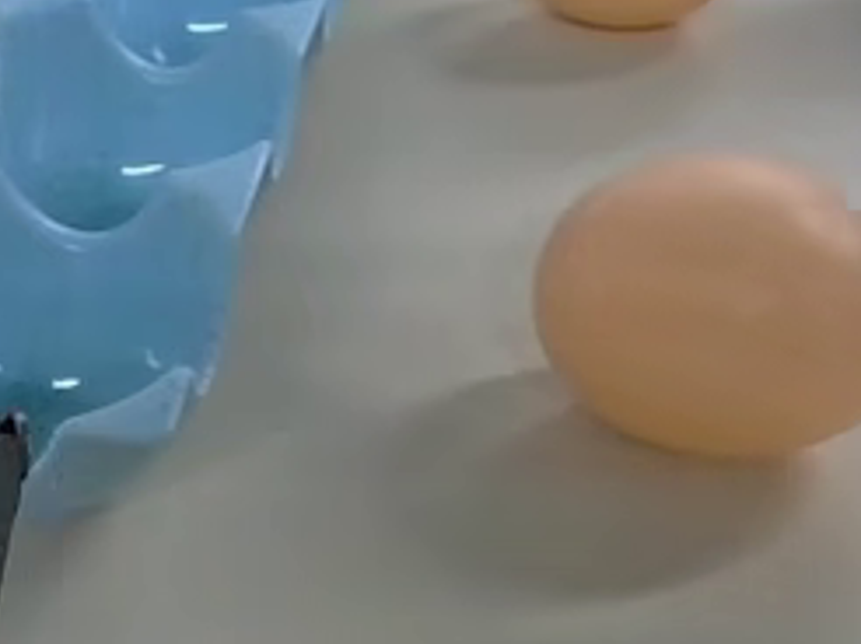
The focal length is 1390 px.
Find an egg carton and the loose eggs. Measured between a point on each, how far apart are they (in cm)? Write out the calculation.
Egg carton: pixel (36, 257), depth: about 18.8 cm
Loose eggs: pixel (722, 302), depth: about 17.2 cm
Difference in the image plane: about 9.0 cm
Depth difference = 18.8 - 17.2 = 1.6 cm
Straight-line distance = sqrt(difference in the image plane^2 + depth difference^2) = sqrt(9.0^2 + 1.6^2) = 9.1 cm
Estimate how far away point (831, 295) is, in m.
0.171
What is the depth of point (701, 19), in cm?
30.4
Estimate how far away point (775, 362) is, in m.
0.172
